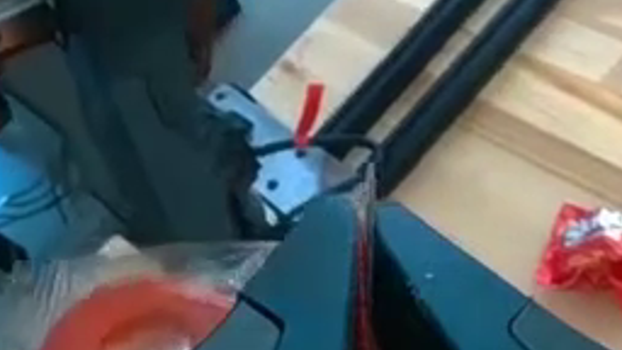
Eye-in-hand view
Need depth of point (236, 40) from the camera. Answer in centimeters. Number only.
219.5
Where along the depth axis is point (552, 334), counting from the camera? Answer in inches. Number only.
2.7
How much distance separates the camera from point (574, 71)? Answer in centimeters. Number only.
50.7
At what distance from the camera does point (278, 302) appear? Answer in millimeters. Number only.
75
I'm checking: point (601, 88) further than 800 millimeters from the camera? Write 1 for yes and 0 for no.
0
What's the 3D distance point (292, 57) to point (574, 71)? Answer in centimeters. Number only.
24.1
